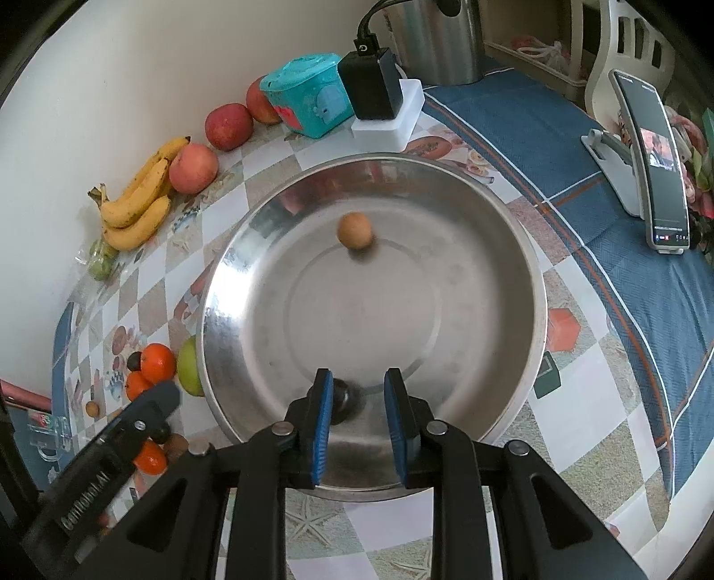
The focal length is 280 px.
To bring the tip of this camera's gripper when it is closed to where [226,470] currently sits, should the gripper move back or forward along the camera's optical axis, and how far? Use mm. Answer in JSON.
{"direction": "back", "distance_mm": 65}

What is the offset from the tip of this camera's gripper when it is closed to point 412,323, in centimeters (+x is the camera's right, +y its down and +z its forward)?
(3.6, -2.6, 4.5)

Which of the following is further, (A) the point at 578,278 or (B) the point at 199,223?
(B) the point at 199,223

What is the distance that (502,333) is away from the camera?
14.6 centimetres

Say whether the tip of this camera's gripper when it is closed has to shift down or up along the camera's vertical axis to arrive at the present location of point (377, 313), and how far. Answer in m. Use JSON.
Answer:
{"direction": "up", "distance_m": 0.032}

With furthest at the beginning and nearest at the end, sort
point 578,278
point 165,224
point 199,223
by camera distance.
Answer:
point 165,224
point 199,223
point 578,278

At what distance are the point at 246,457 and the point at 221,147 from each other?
0.400 m

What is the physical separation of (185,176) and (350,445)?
35.3 cm

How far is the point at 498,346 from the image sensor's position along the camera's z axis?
145 mm

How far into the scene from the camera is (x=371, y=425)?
0.159 metres

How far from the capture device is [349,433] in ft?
0.527

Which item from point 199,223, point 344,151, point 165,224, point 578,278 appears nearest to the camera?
point 578,278

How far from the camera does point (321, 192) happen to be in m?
0.212

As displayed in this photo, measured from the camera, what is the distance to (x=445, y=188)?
173 millimetres

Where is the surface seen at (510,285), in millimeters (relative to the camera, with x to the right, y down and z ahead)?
(93, -13, 146)

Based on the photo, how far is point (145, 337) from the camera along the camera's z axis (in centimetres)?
25.3

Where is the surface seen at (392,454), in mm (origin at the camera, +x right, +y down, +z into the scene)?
(21, 86, 143)

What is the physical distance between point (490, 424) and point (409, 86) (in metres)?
0.316

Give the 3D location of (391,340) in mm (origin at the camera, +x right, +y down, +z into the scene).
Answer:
(23, 21, 175)

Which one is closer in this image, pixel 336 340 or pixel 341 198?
pixel 336 340

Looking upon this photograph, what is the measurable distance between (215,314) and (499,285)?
20.4cm

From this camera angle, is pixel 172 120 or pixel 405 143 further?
pixel 172 120

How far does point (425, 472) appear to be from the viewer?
0.064 meters

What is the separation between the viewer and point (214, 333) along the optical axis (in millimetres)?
189

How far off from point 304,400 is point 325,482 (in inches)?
2.70

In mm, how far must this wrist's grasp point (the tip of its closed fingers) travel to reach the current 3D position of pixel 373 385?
42
